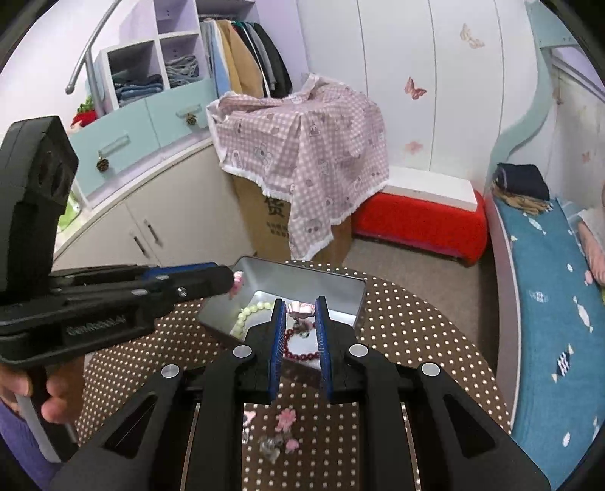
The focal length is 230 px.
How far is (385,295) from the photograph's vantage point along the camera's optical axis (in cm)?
26.8

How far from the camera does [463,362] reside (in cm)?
18.1

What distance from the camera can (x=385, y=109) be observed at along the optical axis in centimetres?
109.4

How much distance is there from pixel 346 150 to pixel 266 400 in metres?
0.958

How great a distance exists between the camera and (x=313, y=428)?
16.9cm

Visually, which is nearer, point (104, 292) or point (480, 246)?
point (104, 292)

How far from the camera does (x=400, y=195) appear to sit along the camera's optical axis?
1.097m

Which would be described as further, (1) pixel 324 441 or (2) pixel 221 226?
(2) pixel 221 226

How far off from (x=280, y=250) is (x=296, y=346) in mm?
963

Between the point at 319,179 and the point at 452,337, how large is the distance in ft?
2.193

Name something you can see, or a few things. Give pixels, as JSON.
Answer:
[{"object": "dark red bead bracelet", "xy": [302, 346]}]

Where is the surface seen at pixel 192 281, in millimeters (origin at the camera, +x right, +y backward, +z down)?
(-59, -120, 16)

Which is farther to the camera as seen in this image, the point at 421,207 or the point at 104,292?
the point at 421,207

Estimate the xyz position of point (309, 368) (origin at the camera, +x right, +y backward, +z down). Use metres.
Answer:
(0.008, -0.157, 0.085)

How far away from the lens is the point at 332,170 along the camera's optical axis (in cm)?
83.3

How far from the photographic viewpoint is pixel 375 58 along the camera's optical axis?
0.905 m

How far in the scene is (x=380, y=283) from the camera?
0.283 metres

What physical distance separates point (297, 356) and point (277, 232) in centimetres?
91.3
